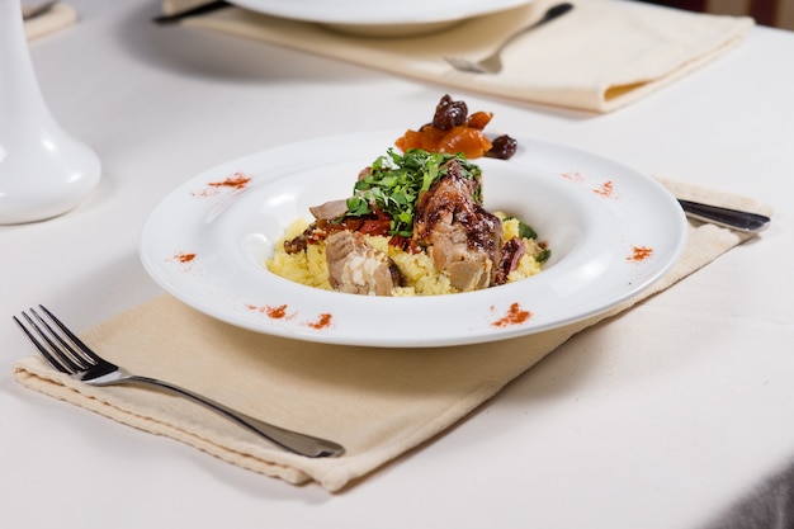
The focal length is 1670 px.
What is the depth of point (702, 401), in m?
0.777
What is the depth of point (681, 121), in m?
1.109
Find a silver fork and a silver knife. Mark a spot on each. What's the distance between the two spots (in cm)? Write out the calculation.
Silver fork: at (112, 373), depth: about 80.2 cm
Silver knife: at (726, 217), depth: about 92.8 cm
Difference across the image: about 32.8 cm
Depth difference = 92.8 - 80.2 = 12.6 cm
Distance = sqrt(difference across the image^2 + depth difference^2) = sqrt(32.8^2 + 12.6^2) = 35.1 cm
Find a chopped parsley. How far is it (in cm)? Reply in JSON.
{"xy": [402, 185], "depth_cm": 86.4}
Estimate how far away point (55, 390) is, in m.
0.801
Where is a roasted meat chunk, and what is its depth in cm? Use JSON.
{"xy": [459, 230], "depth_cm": 82.0}
